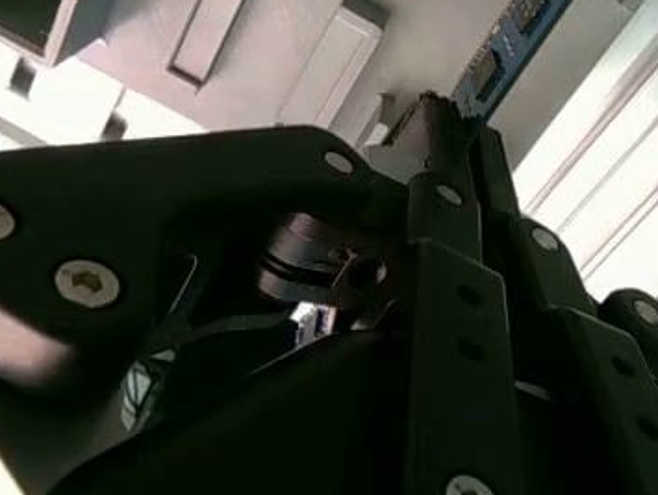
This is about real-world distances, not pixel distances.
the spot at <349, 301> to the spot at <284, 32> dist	17 cm
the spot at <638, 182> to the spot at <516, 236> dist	18 cm
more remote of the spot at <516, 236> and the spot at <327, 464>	the spot at <516, 236>
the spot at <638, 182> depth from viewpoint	28 cm
